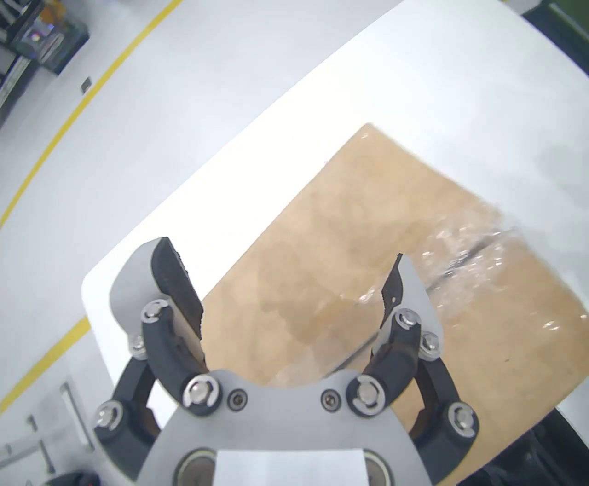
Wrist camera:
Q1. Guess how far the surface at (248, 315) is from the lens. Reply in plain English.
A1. It's about 19.4 cm away.

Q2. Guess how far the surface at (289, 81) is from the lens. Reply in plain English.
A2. It's about 105.5 cm away.

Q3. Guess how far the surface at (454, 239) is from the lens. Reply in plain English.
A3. It's about 14.4 cm away.

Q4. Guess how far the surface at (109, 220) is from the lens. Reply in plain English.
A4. It's about 131.7 cm away.

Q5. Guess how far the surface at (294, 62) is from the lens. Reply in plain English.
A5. It's about 105.6 cm away.

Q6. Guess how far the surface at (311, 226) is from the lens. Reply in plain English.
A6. It's about 18.3 cm away.

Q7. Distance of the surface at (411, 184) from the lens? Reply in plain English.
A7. Around 16.0 cm.

